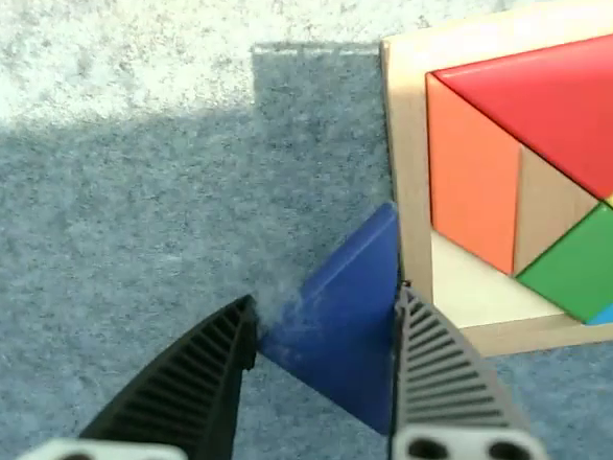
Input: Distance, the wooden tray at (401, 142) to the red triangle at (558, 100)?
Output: 42 mm
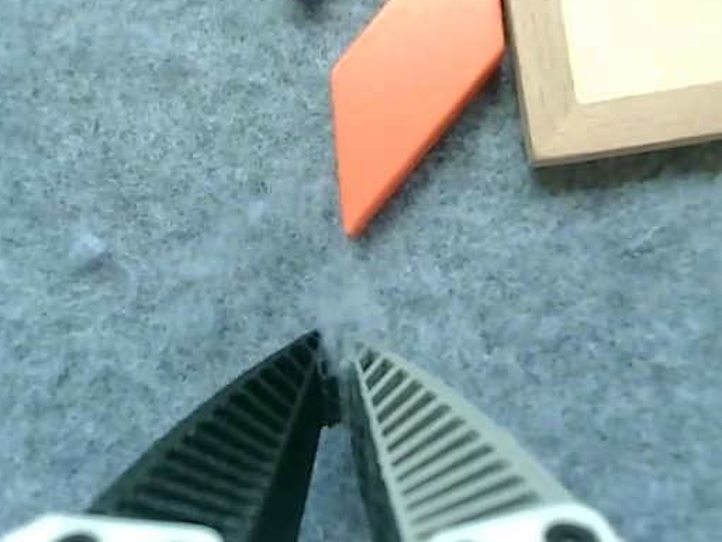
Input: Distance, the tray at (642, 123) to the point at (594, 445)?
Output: 64 mm
